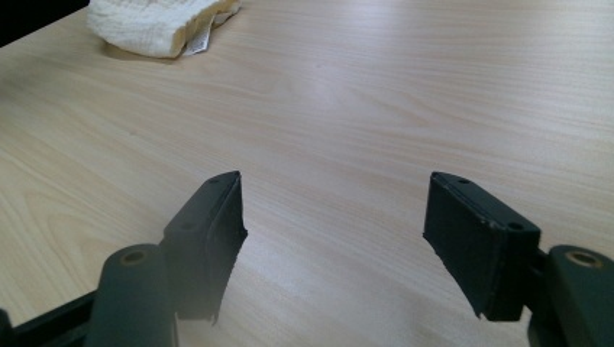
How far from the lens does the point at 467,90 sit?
0.704ft

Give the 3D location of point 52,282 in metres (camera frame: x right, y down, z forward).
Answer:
(-0.138, 0.060, 0.170)

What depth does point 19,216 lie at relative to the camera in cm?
21.0

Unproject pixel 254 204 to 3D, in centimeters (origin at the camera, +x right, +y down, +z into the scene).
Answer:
(-3.0, 1.8, 18.1)

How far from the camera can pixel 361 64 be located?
0.260 meters

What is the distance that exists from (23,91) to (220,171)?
12.06 inches

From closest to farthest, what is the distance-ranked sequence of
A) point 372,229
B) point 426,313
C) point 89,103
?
point 426,313, point 372,229, point 89,103

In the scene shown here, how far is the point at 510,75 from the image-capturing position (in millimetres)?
217

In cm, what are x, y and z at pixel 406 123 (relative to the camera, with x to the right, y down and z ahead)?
(6.5, -3.2, 20.4)

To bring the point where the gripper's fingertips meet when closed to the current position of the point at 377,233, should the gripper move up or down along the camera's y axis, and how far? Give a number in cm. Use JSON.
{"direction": "down", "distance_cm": 2.3}

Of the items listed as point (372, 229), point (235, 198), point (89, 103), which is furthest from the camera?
point (89, 103)

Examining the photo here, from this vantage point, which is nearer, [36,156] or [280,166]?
[280,166]

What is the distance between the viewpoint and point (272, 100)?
24.6cm

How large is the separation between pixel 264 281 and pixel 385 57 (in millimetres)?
203

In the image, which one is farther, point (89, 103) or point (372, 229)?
point (89, 103)

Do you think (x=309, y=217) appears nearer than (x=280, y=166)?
Yes

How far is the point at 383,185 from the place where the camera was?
0.570 ft

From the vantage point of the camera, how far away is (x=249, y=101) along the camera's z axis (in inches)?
9.85

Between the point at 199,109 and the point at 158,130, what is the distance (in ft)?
0.117

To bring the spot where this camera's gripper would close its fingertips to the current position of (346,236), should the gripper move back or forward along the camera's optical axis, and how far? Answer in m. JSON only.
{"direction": "forward", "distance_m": 0.045}

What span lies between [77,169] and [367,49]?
250 mm

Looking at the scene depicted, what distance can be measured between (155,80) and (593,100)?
13.46 inches

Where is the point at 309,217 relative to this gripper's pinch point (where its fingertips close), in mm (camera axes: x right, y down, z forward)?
(-7, 17, 56)

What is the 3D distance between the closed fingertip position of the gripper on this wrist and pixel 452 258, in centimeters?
4.4

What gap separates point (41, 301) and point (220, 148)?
0.421ft

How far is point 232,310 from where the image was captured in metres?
0.142

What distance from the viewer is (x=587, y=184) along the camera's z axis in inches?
6.01
